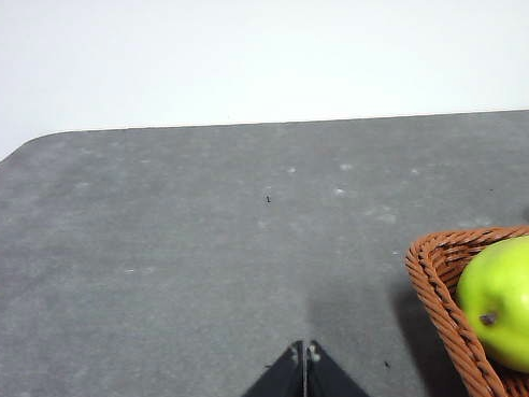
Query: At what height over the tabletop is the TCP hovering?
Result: Approximately 12.2 centimeters
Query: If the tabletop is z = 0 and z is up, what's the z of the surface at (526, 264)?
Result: Approximately 7.9 centimeters
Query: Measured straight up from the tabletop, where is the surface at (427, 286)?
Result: Approximately 6.4 centimeters
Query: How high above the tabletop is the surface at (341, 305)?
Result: Approximately 0.0 centimeters
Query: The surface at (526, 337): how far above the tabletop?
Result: Approximately 5.5 centimeters
